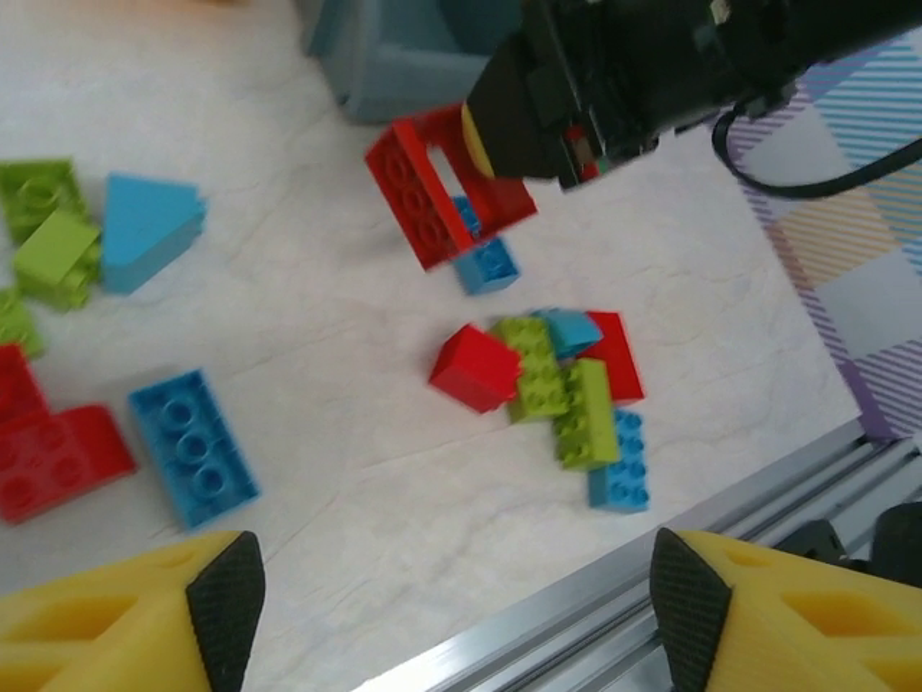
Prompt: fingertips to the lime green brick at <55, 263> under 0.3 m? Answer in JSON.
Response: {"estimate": true}

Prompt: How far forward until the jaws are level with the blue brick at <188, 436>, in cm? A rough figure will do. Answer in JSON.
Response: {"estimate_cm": 13}

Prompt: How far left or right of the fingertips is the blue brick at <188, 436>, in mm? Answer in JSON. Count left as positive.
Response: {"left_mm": 112}

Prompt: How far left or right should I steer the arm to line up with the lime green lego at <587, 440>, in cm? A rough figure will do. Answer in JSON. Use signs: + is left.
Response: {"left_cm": -8}

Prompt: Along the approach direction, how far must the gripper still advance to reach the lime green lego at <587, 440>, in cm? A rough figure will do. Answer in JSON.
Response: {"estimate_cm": 21}

